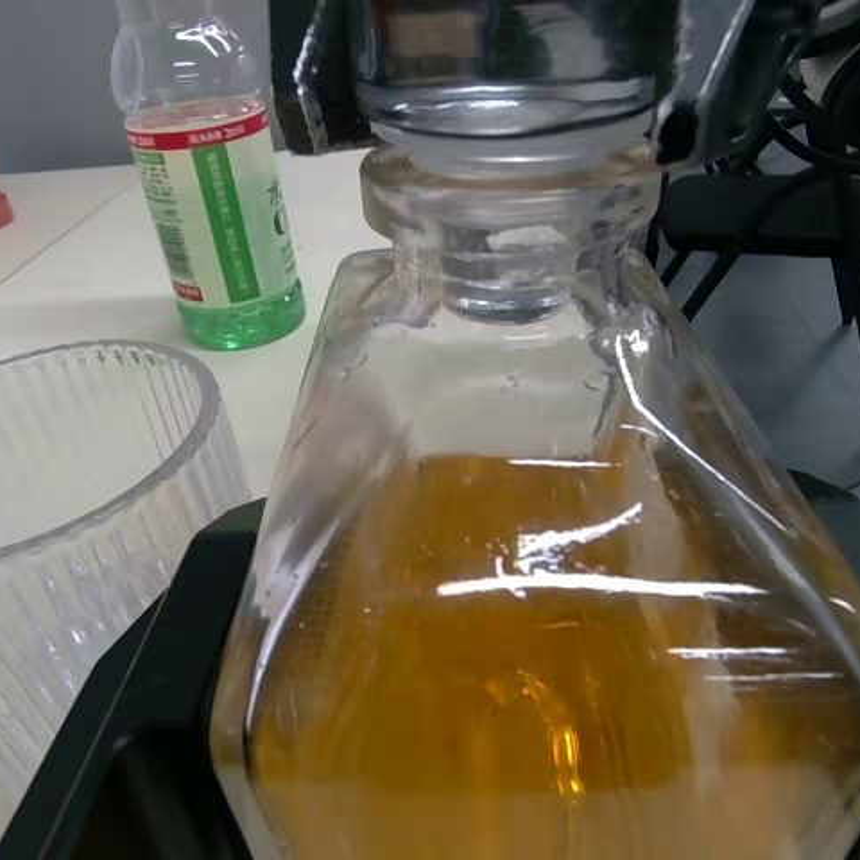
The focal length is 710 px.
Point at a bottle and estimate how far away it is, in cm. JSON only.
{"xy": [185, 85], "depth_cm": 28.7}
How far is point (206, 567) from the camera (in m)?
0.082
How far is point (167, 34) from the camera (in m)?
0.282
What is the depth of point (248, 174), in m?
0.312
